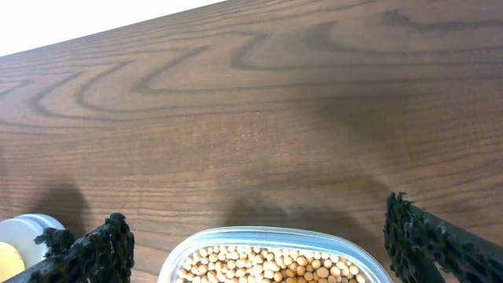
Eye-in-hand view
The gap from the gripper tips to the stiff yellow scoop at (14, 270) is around 29.4 cm.
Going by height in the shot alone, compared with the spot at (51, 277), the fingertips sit higher.
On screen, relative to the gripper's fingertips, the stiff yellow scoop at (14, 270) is lower.
